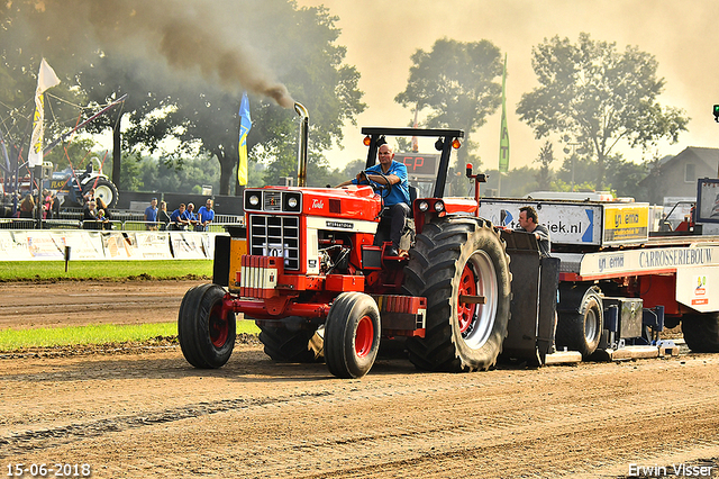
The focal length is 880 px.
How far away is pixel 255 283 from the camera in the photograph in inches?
315

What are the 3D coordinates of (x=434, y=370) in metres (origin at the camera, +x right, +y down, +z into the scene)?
(0.75, 1.31, 8.84)

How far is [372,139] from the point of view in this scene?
10.0 m

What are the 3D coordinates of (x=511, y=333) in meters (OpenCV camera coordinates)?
(1.69, 1.04, 9.81)

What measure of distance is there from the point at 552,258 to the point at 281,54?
13192 millimetres

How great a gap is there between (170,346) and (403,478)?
6.26 metres

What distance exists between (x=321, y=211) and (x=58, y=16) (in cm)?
1591

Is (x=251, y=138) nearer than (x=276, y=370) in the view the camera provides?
No

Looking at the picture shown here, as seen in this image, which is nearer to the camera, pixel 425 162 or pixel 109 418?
pixel 109 418

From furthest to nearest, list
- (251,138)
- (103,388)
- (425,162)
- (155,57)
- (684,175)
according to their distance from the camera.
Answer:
(684,175) → (251,138) → (425,162) → (155,57) → (103,388)

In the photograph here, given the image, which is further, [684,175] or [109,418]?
[684,175]

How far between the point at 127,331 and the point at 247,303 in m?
4.49

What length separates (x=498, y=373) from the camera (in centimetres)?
905

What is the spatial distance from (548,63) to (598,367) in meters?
69.2

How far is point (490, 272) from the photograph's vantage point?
9.50 m

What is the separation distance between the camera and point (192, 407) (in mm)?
6500

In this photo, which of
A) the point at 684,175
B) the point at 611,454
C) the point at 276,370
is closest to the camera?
the point at 611,454

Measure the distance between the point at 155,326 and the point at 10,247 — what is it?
929cm

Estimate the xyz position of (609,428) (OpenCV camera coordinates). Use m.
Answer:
(1.84, 1.39, 6.49)

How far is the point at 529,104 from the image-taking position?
7588 centimetres

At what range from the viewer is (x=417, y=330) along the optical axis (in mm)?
8414

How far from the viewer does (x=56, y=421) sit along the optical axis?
5.93 meters

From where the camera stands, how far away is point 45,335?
11.4 m
